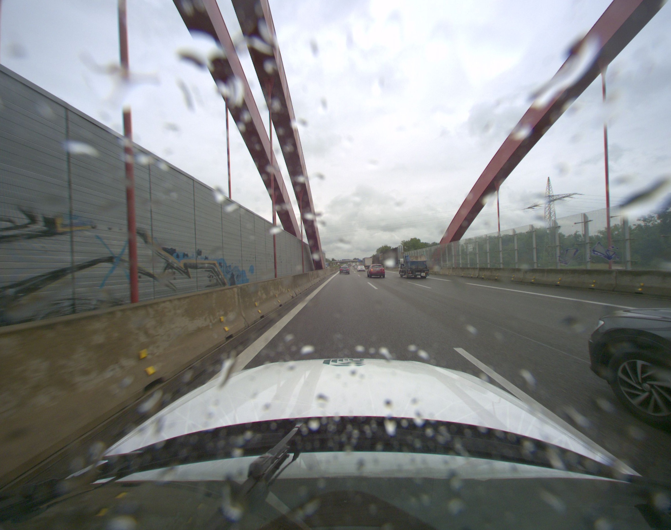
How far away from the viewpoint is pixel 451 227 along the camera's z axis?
3391 centimetres

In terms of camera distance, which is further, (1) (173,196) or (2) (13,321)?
(1) (173,196)

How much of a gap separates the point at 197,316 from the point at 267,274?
41.6ft

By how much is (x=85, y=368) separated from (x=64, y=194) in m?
4.18

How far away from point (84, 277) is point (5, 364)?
407 centimetres

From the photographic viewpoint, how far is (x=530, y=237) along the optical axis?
1856cm

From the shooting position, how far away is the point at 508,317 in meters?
6.94

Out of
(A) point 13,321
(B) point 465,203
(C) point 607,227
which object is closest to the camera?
(A) point 13,321

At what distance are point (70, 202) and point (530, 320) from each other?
35.0 ft

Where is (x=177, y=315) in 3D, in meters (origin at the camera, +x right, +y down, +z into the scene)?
(-2.45, 0.78, 3.78)

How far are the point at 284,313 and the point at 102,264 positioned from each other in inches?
175

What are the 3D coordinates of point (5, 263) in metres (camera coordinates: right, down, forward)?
(-5.07, -0.01, 3.80)

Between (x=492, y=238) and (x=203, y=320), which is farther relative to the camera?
(x=492, y=238)

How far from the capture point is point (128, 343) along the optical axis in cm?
290

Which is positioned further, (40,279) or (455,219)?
(455,219)

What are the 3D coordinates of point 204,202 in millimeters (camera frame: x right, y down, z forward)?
(-5117, -2276, 9443)

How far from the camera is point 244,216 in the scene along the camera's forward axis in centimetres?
1323

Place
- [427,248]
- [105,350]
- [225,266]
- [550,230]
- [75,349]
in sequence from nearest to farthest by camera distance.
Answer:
[75,349] → [105,350] → [225,266] → [550,230] → [427,248]

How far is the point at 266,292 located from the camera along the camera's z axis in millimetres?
8031

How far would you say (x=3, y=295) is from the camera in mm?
3746

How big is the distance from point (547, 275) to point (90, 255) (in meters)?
21.1

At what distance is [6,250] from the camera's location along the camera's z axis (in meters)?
3.83

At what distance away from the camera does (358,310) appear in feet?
27.1
